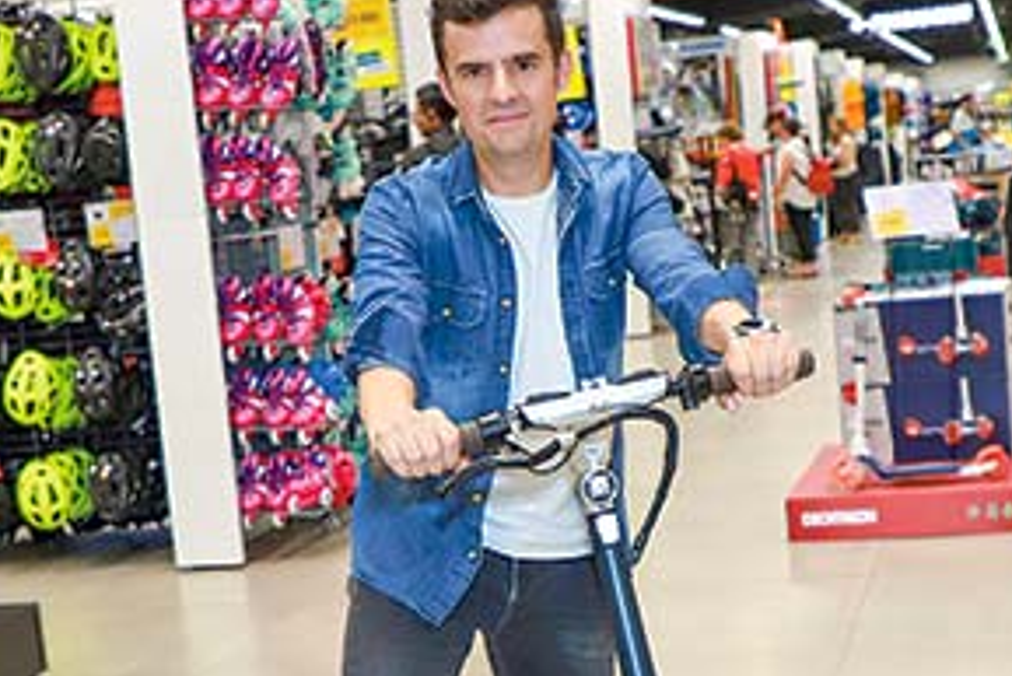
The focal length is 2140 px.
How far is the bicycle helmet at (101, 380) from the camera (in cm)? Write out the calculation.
Endpoints: (97, 347), (97, 422)
True span ≈ 28.6 cm
Span in the image = 422 - 347 = 75 px
Depth = focal length * true span / span in the image = 2140 * 28.6 / 75 = 816.1 cm
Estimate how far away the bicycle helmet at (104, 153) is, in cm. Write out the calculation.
Endpoints: (104, 118), (104, 188)
True span ≈ 25.9 cm
Span in the image = 188 - 118 = 70 px
Depth = focal length * true span / span in the image = 2140 * 25.9 / 70 = 791.8 cm
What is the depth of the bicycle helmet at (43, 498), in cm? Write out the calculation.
Endpoints: (48, 454), (47, 533)
True span ≈ 30.7 cm
Span in the image = sqrt((48 - 47)^2 + (533 - 454)^2) = 79 px
Depth = focal length * true span / span in the image = 2140 * 30.7 / 79 = 831.6 cm
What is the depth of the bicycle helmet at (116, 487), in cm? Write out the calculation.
Endpoints: (107, 452), (118, 523)
True span ≈ 27.8 cm
Span in the image = sqrt((118 - 107)^2 + (523 - 452)^2) = 72 px
Depth = focal length * true span / span in the image = 2140 * 27.8 / 72 = 826.3 cm
